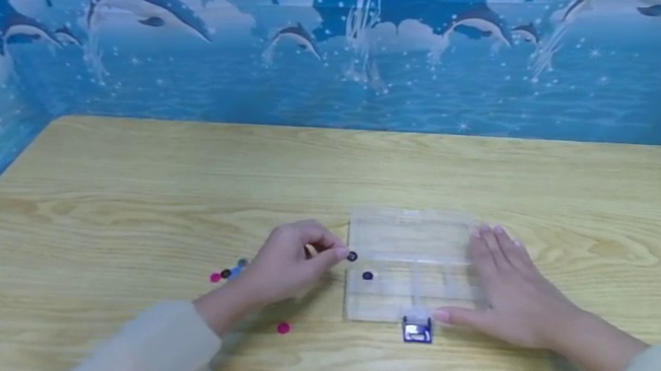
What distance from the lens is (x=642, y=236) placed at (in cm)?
56.0

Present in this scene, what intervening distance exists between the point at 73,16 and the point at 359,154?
1.387 feet

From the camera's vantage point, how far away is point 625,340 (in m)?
0.382

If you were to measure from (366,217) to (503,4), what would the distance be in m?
0.317

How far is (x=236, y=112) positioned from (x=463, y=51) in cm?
33.6

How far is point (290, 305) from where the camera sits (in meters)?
0.495

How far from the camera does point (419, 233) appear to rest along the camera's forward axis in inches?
22.19

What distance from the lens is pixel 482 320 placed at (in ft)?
1.492

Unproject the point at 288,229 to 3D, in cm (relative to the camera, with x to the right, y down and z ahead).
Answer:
(-3.9, 4.4, 45.6)

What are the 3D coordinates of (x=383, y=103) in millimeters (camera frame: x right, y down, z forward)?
(74, -127, 657)

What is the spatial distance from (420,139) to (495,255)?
242 mm

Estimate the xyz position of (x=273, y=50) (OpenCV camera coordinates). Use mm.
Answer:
(-74, -195, 607)

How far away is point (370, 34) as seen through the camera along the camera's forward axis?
56.7 cm

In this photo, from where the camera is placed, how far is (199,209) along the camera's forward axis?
594mm

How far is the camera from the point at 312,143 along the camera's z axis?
26.83 inches

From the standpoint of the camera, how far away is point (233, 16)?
1.877 ft
